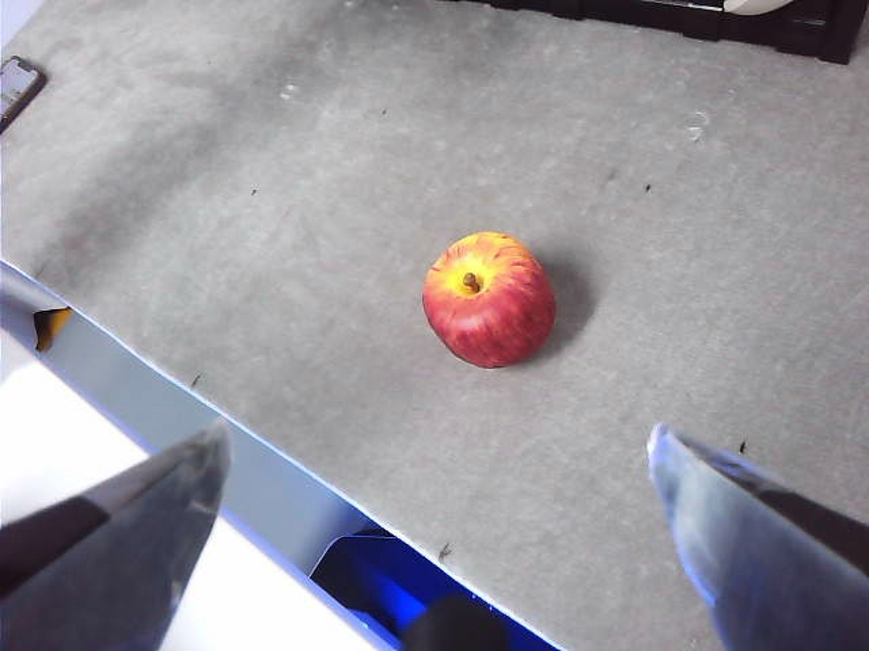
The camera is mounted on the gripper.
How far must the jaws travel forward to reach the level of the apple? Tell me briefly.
About 18.3 cm along the axis.
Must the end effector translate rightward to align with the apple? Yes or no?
Yes.
